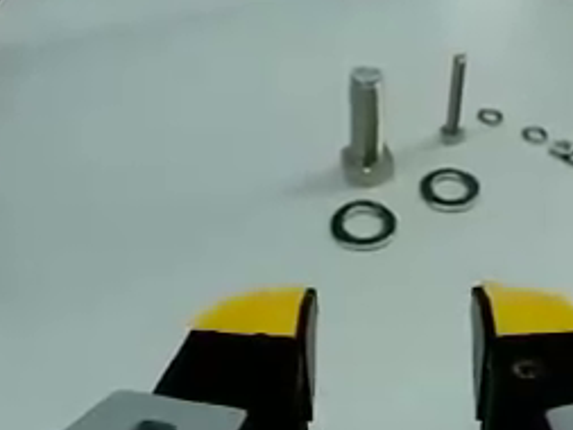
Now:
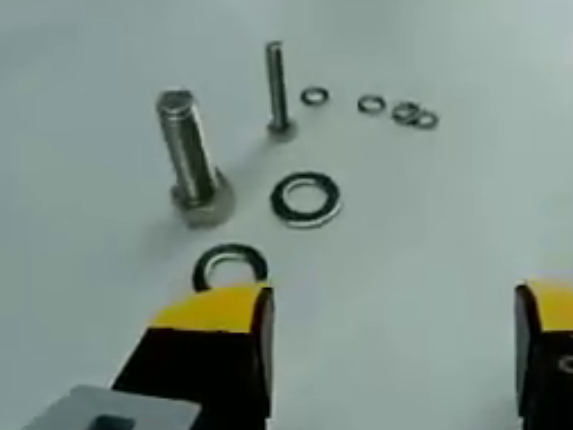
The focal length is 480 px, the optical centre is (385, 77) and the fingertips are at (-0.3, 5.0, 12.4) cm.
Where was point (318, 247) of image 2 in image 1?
[447, 229]
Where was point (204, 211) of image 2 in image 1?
[364, 172]
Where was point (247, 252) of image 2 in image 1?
[385, 212]
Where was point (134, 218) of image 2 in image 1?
[301, 163]
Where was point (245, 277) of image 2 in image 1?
[374, 230]
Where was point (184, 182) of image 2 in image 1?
[356, 142]
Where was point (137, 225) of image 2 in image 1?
[301, 167]
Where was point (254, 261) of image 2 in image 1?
[387, 220]
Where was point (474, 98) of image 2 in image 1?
out of view
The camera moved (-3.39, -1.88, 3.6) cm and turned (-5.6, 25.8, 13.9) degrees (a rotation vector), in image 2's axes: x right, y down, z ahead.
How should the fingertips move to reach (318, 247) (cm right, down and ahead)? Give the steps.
Same point in image 1: (447, 229)
Lens distortion: too large to triangulate
Depth by eye ~ 21.1 cm
Right of the camera ~ -3.1 cm
Down from the camera ~ 7.9 cm
Offset = (right, down, depth) - fingertips = (-3.1, 7.9, 21.1) - (-0.3, 5.0, 12.4) = (-2.8, 2.9, 8.7) cm
If I closed now, would that point be between the fingertips? no
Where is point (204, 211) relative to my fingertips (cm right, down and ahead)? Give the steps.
Same point in image 1: (364, 172)
Lens distortion: too large to triangulate
Depth by eye ~ 21.4 cm
Right of the camera ~ -8.7 cm
Down from the camera ~ 6.5 cm
Offset = (right, down, depth) - fingertips = (-8.7, 6.5, 21.4) - (-0.3, 5.0, 12.4) = (-8.4, 1.5, 9.0) cm
If I closed now, would that point be between the fingertips? no
